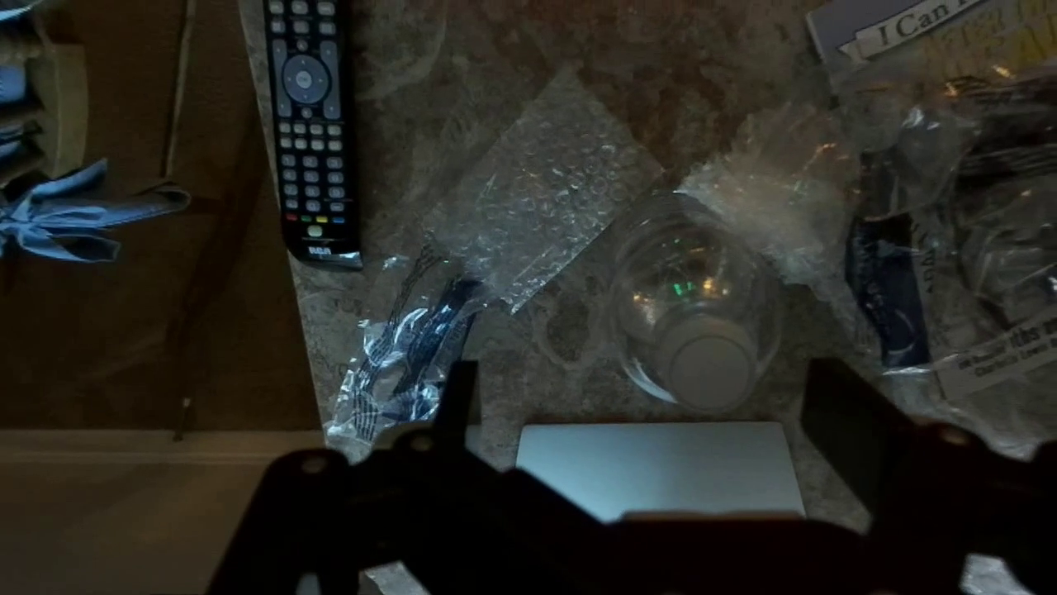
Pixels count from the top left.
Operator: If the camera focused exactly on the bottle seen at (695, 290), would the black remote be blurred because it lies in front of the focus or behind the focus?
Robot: behind the focus
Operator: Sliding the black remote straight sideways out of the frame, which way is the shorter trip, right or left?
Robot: left
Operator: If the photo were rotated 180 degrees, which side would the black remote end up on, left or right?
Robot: right
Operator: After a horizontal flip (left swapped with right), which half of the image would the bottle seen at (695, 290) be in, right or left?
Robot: left
